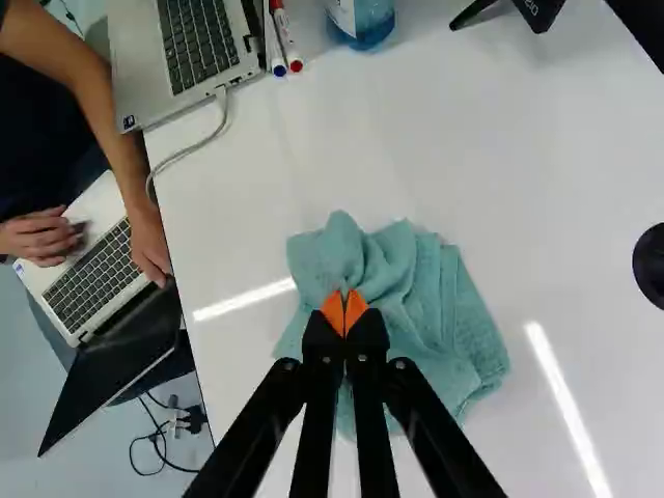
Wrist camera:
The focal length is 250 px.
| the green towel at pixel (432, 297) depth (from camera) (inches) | 9.2 |
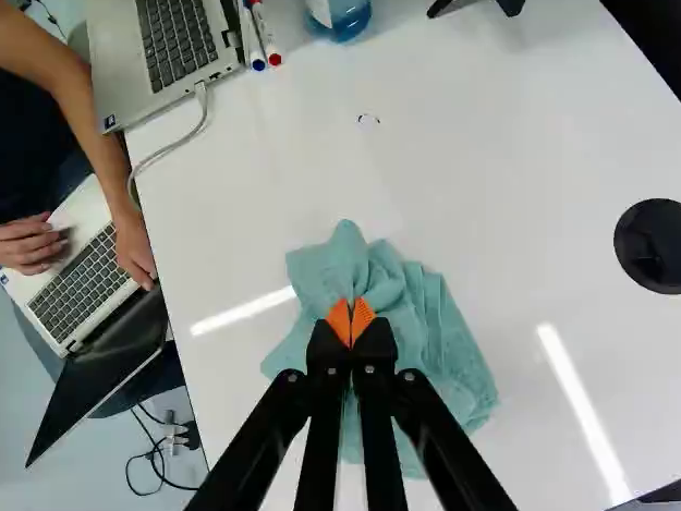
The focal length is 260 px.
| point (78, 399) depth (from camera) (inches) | 15.4 |
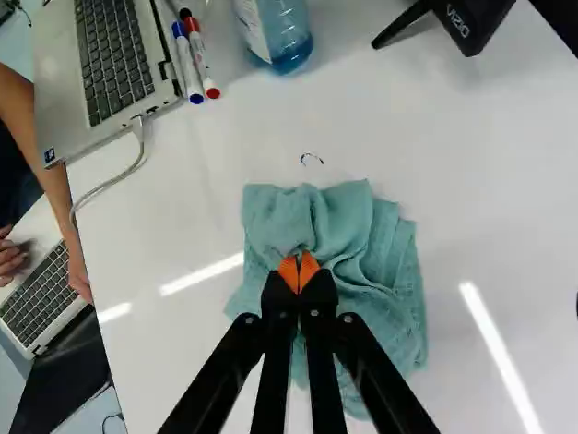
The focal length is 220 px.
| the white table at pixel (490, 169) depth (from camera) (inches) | 7.9 |
